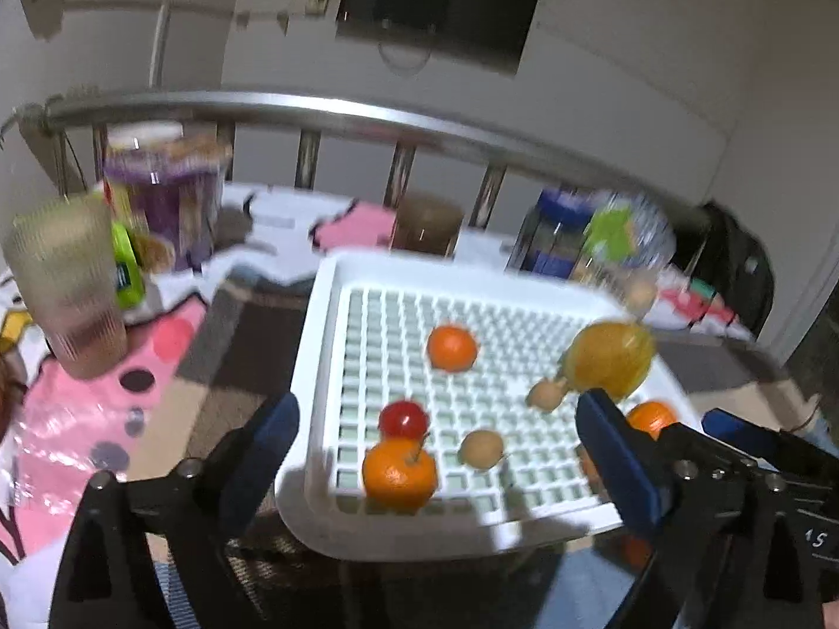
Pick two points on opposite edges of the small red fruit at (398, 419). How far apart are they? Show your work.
Physical span ≈ 2.7 cm
Edges: (379, 418), (428, 422)
Apparent span = √((428 − 379)² + (422 − 418)²) = 49 px
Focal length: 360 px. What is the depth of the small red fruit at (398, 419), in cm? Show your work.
Distance = focal length × physical span / apparent span = 360 × 2.7 / 49 = 19.8 cm
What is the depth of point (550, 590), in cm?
14.6
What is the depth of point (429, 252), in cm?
37.9
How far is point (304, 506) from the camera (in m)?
0.13
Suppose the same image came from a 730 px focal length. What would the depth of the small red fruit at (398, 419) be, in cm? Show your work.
Distance = focal length × physical span / apparent span = 730 × 2.7 / 49 = 40.2 cm
